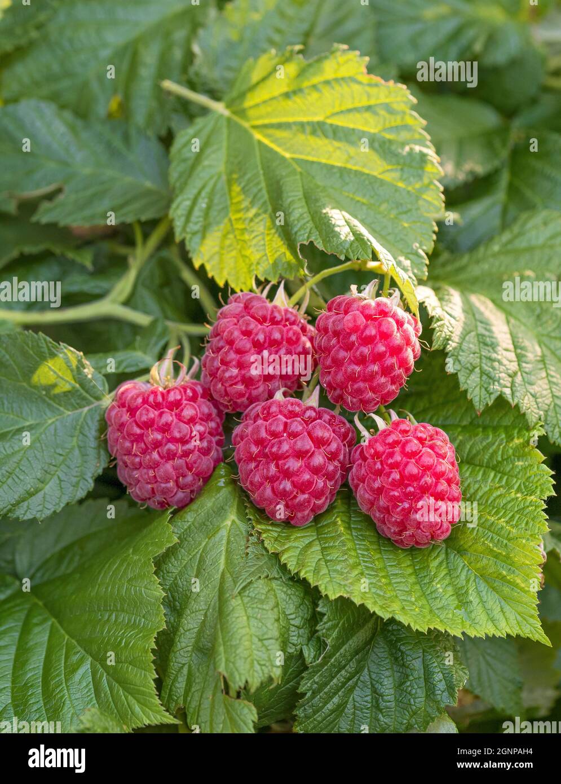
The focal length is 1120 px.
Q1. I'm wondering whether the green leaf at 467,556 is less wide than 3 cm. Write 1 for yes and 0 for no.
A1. 0

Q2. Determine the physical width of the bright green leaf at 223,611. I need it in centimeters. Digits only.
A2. 2.6

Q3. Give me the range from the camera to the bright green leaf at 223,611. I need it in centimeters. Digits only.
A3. 19.9

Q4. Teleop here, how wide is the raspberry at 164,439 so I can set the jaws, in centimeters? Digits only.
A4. 2.1

